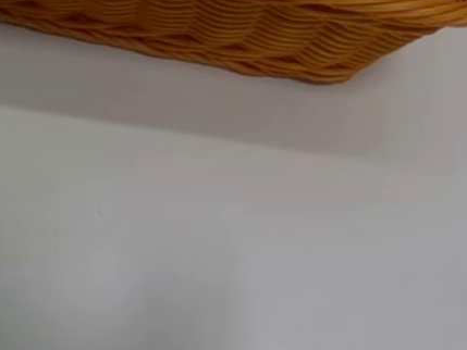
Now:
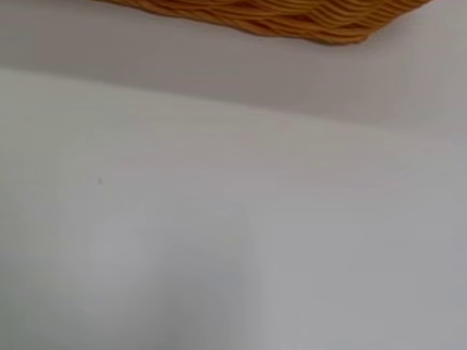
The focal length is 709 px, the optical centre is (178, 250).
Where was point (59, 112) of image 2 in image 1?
[61, 148]
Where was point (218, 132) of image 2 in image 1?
[210, 166]
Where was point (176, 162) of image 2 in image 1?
[171, 194]
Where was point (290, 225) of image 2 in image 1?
[279, 253]
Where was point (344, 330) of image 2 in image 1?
out of view
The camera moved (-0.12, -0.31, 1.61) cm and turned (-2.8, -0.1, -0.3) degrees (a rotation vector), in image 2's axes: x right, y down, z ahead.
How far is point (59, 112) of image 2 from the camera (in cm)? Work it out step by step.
In image 1: (61, 148)
Lens distortion: small
Corrected for the turn = (61, 148) rotated by (2.8, 0.1, 0.3) degrees = (62, 112)
Shift in x = 62 − 59 = 3 px, too small to triangulate
Depth ≈ 28.9 cm
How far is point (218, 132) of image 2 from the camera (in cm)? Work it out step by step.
In image 1: (210, 166)
Lens distortion: small
Corrected for the turn = (210, 166) rotated by (2.8, 0.1, 0.3) degrees = (212, 131)
Shift in x = 212 − 218 = -6 px, too small to triangulate
Depth ≈ 29.7 cm
